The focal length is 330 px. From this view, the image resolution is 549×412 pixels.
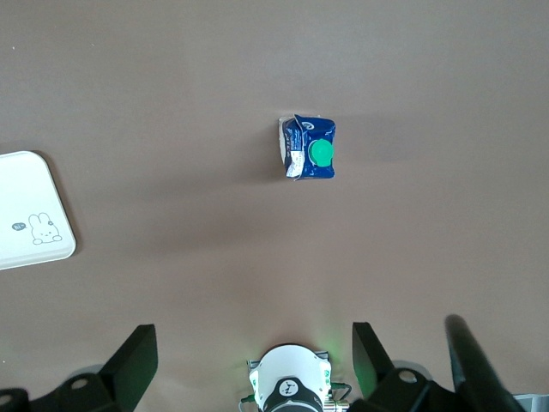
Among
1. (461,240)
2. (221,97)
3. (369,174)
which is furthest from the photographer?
(461,240)

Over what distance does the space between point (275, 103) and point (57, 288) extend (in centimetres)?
59.9

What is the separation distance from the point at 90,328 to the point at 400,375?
2.633ft

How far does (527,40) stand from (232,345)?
826 millimetres

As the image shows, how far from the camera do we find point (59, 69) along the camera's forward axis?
22.64 inches

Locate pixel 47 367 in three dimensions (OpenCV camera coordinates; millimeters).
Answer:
(-529, 371, 760)

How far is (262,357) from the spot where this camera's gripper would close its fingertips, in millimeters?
659

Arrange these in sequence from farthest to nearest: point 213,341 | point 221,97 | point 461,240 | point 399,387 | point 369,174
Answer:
1. point 213,341
2. point 461,240
3. point 369,174
4. point 221,97
5. point 399,387

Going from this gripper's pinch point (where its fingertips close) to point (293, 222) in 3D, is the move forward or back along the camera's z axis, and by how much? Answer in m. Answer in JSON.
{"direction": "forward", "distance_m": 0.502}

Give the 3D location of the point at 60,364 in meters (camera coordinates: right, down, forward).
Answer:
(-0.498, 0.362, 0.758)

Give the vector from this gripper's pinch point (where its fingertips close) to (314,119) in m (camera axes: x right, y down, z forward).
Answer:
(0.062, -0.178, 0.286)

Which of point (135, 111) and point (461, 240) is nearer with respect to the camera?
point (135, 111)

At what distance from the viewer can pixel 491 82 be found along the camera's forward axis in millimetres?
592

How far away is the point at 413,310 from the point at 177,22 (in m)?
0.735

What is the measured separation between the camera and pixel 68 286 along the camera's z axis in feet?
2.296

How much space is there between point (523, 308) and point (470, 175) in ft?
1.140

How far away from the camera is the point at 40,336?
73.6cm

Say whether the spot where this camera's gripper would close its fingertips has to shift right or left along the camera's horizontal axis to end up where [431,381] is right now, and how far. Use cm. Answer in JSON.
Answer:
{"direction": "right", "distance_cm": 6.0}

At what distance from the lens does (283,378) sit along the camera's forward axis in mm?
670

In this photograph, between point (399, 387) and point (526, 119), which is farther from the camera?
point (526, 119)

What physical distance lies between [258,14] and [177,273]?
1.693 feet

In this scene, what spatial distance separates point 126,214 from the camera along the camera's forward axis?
0.655 meters

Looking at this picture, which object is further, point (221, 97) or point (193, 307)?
point (193, 307)

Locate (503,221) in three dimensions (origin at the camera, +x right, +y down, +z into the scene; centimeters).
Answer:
(46.4, 2.8, 67.1)

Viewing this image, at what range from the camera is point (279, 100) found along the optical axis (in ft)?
1.960

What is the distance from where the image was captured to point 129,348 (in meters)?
0.125

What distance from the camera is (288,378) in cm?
67.1
